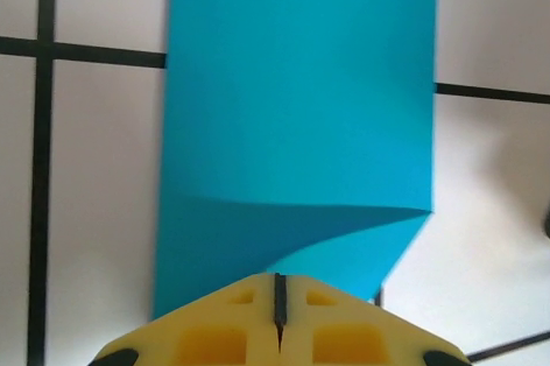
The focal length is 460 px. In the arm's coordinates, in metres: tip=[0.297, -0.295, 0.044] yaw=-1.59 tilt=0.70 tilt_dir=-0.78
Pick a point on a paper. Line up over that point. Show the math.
Paper: pixel (301, 82)
Spot straight below the gripper: (215, 261)
Gap right in the picture ≈ 0.026 m
Gap up in the picture ≈ 0.050 m
Picture right, in the arm's axes = (cos(yaw), sin(yaw)) = (cos(-1.59), sin(-1.59)) = (-0.019, -1.000)
Picture up, in the arm's axes = (-sin(yaw), cos(yaw)) = (1.000, -0.019)
Move = gap right × picture right + gap up × picture up = 0.026 × (-0.019, -1.000) + 0.050 × (1.000, -0.019) = (0.050, -0.027) m
Goal = tip + move = (0.297, -0.295) + (0.050, -0.027) = (0.347, -0.322) m
Length of the move = √(0.050² + (-0.027)²) = 0.057 m
Lined up to begin with (within 0.02 m)? 0.057 ≥ 0.02, so no
